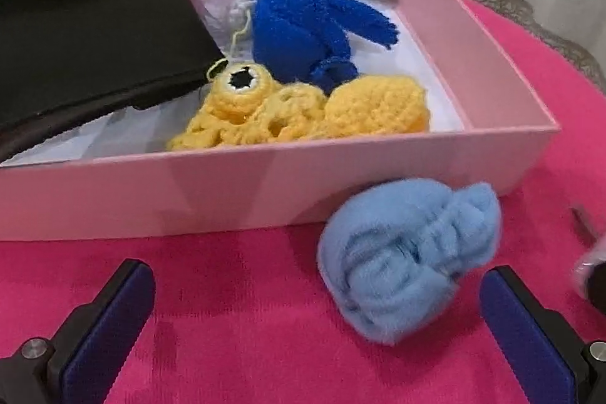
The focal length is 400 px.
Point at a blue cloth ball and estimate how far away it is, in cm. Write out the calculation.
Position in the image: (407, 248)
Opposite edges: (339, 311), (463, 187)
Apparent size = sqrt((463 - 339)^2 + (311 - 187)^2) = 175 px
Real size: about 5.7 cm
Depth = focal length * real size / apparent size = 400 * 5.7 / 175 = 13.0 cm
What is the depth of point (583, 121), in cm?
23.2
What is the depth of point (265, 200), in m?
0.142
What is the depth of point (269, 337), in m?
0.130
